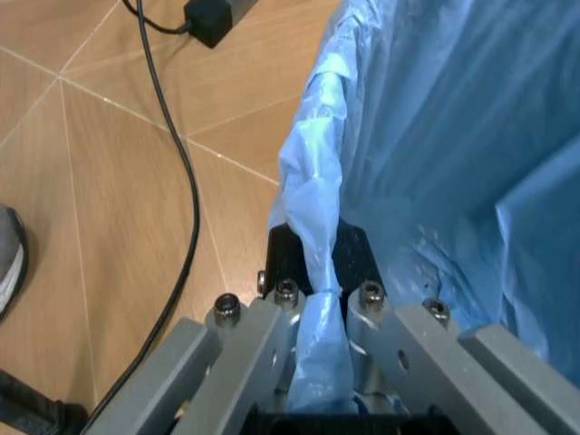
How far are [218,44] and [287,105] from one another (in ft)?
0.432

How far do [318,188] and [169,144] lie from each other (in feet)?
1.043

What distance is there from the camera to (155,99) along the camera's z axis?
1.279ft

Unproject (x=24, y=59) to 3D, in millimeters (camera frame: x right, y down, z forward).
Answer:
(-360, -164, 394)

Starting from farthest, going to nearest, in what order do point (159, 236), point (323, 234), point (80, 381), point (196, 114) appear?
point (196, 114)
point (159, 236)
point (80, 381)
point (323, 234)

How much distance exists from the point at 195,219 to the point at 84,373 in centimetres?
15.3

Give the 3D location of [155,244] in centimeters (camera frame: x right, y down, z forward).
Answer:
(-14.9, 2.0, 32.6)

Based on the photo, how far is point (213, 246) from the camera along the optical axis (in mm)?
331

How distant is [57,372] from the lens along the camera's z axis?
277mm

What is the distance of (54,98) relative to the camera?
376 mm

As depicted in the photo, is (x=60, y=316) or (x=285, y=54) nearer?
(x=60, y=316)

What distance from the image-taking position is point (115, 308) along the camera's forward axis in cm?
30.0

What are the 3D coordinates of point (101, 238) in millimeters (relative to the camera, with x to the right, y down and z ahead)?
(-207, 15, 320)

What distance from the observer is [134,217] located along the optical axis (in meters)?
0.332

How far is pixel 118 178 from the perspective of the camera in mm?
346

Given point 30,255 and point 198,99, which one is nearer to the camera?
point 30,255

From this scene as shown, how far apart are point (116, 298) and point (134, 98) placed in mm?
202

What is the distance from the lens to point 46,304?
11.64 inches

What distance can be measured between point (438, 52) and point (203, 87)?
0.321 meters

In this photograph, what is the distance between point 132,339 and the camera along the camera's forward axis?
0.293 metres

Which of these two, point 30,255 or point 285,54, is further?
point 285,54

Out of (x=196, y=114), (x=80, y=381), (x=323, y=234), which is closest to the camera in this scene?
(x=323, y=234)

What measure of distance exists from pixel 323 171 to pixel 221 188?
270 millimetres
